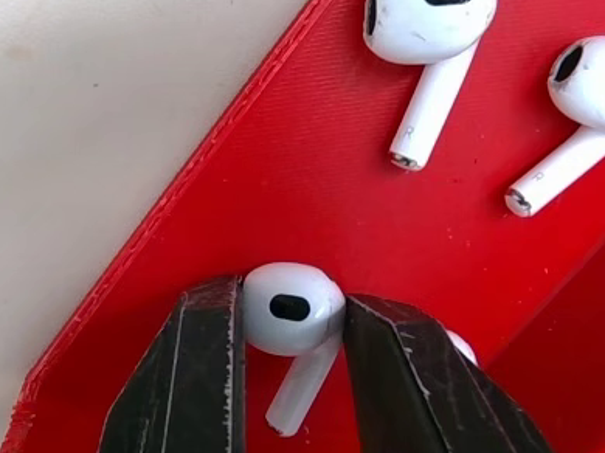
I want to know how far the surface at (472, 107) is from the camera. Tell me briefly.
Around 10.2 cm.

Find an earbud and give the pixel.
(289, 309)

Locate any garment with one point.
I can't find the garment in this picture.

